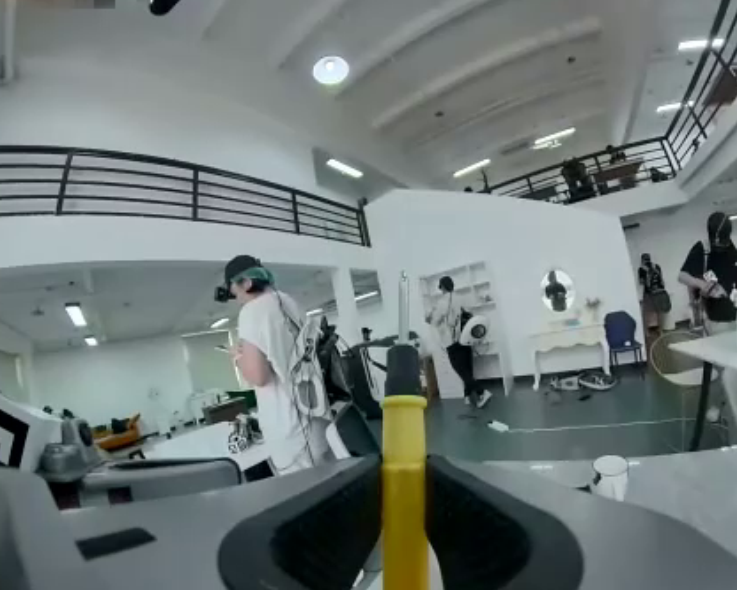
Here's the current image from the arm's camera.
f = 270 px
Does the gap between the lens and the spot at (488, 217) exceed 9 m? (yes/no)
No.
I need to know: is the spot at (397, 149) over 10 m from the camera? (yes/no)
No.
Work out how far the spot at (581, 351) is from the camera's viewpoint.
2.85 m.
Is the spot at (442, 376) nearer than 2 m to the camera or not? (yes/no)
No.
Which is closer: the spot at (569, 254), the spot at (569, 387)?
The spot at (569, 387).
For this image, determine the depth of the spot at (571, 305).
3.02 m.
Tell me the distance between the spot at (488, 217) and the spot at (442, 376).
2.56 m.
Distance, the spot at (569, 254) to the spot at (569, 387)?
1.81 m.
